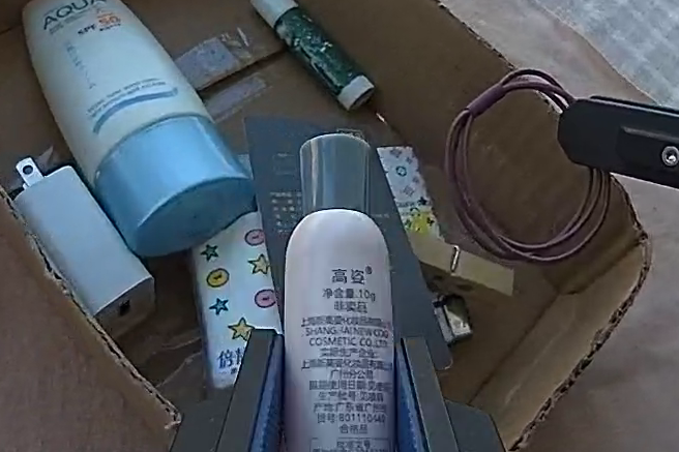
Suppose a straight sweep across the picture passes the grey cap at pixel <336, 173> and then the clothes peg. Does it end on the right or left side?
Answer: Right
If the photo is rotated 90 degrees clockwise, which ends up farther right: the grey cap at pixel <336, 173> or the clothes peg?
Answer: The grey cap
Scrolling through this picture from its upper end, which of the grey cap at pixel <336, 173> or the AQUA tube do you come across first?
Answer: The AQUA tube
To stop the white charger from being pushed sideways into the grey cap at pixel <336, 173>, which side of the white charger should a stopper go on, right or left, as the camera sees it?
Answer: Right
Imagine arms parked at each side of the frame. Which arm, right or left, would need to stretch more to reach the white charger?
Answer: Right
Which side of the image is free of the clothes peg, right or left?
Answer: Left
